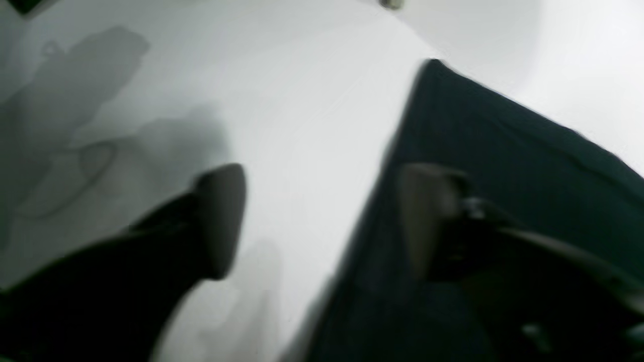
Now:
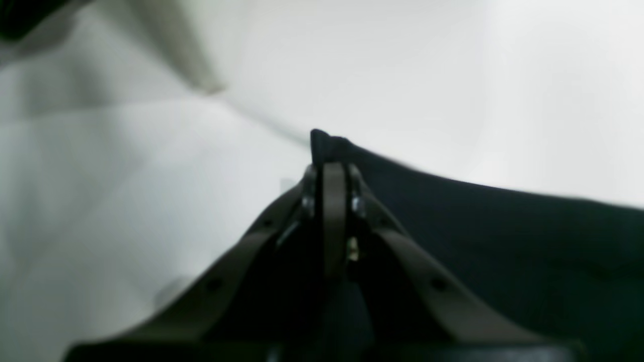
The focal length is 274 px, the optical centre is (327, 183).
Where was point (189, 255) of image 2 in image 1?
[373, 68]
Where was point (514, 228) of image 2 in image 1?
[537, 120]
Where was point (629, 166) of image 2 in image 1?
[601, 119]
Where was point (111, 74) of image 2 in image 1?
out of view
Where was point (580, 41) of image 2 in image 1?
[593, 60]
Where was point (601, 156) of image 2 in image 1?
[588, 110]
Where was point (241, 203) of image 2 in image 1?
[402, 59]
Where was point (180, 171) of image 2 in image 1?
[374, 35]
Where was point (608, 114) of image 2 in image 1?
[597, 94]
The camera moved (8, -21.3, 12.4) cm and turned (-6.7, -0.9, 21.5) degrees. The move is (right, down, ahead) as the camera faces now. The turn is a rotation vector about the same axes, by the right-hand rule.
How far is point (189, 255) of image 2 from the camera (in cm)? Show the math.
Match in image 1: (373, 68)
Lens distortion: small
Without the rotation = (373, 68) rotated by (6.7, 0.9, -21.5) degrees = (326, 18)
Parallax in y = 18 - 255 = -237 px
Pixels from centre = 18 - 183 = -165 px
Depth = (focal length * move down - pixels from centre * move ahead) / parallax = (274 * (-21.3) - (-165) * 12.4) / (-237) = (-5836.2 - (-2046)) / (-237) = -3790.2 / (-237) = 16.0 cm
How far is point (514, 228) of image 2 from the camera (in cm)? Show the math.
Match in image 1: (537, 120)
Lens distortion: small
Without the rotation = (537, 120) rotated by (6.7, 0.9, -21.5) degrees = (509, 5)
Parallax in y = 5 - 228 = -223 px
Pixels from centre = 5 - 183 = -178 px
Depth = (focal length * move down - pixels from centre * move ahead) / parallax = (274 * (-21.3) - (-178) * 12.4) / (-223) = (-5836.2 - (-2207.2)) / (-223) = -3629 / (-223) = 16.3 cm
